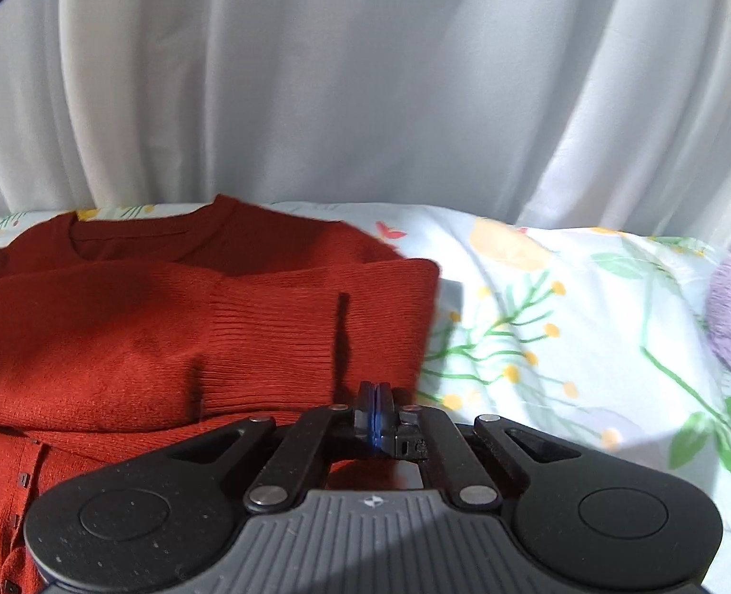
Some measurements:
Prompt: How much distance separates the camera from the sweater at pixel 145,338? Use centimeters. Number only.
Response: 16.8

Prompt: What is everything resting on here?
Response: A white cloth with a floral print

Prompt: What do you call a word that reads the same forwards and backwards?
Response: A palindrome

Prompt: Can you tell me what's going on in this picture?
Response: A black and grey gripper is in front of a folded dark red knitted garment on a white floral cloth, with a pale grey curtain behind.

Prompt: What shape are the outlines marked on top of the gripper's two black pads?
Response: They are round, like circles.

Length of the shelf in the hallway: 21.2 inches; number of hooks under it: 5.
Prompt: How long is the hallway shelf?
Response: The hallway shelf is 21.2 inches long.

